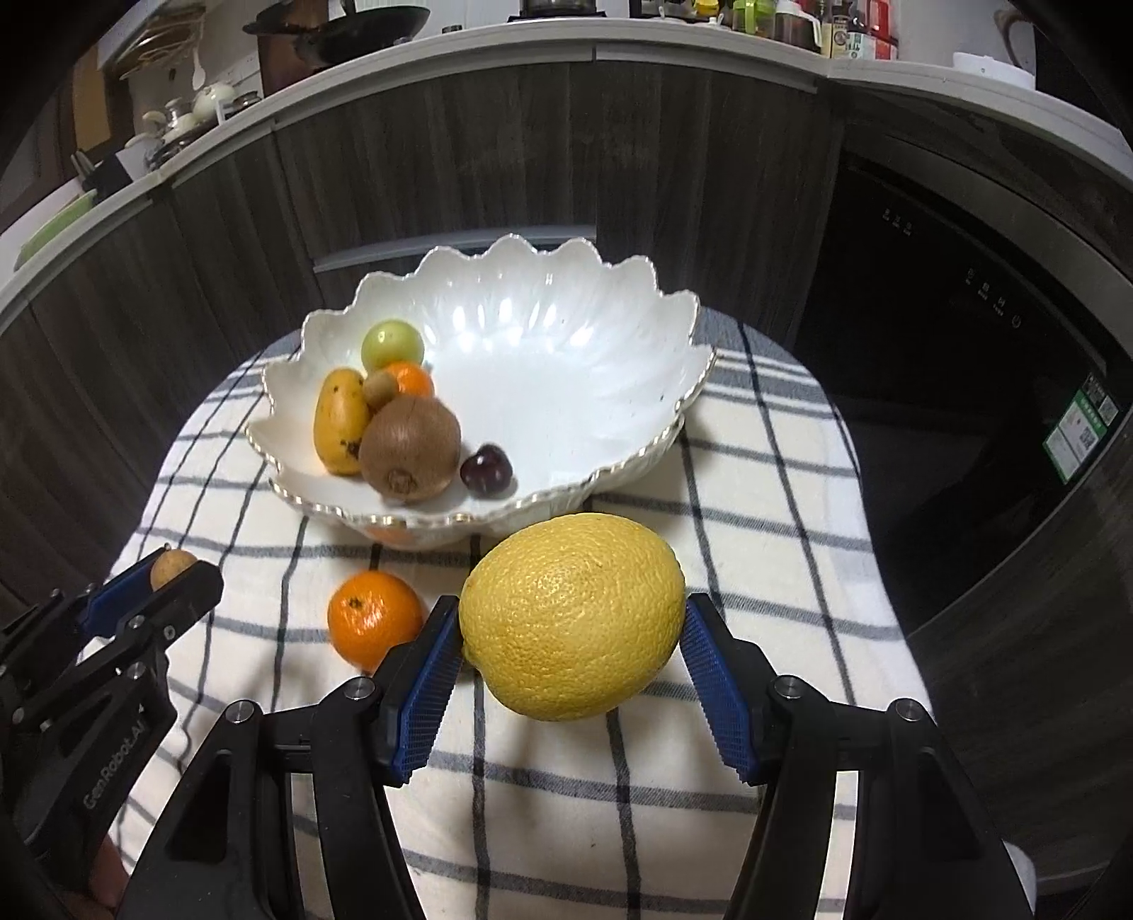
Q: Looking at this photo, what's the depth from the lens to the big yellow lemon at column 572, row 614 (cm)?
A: Somewhere near 9.4 cm.
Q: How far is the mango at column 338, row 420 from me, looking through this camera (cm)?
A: It's 22.1 cm away.
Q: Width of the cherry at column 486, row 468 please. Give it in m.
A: Roughly 0.027 m.
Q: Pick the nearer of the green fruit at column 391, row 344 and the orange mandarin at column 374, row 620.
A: The orange mandarin is the nearer one.
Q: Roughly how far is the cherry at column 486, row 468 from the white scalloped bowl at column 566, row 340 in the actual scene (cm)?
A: They're about 14.6 cm apart.
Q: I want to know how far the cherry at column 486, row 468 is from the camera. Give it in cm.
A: Depth: 22.7 cm.
